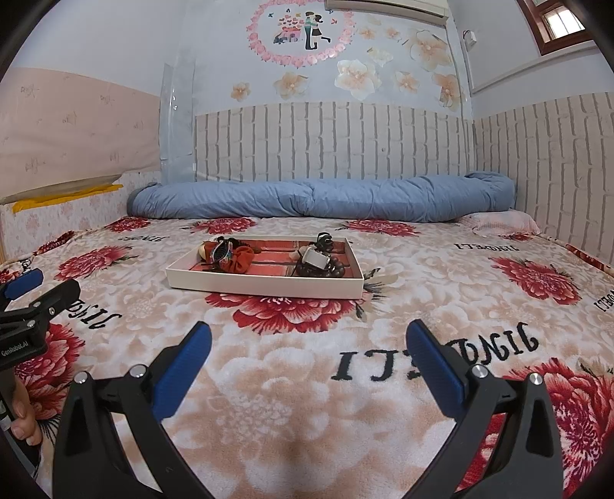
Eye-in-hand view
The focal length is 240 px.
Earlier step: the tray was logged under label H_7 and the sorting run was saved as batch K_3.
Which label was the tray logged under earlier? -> H_7
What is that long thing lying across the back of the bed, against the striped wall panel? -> It looks like a rolled-up or bunched blue quilt.
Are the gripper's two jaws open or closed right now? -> Open
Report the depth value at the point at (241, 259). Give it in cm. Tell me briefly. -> Approximately 42.9cm.
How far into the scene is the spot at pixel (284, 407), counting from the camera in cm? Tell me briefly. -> 16.5cm or so.
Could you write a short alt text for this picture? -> An open gripper faces a shallow tray of small items on a flower-patterned bed cover.
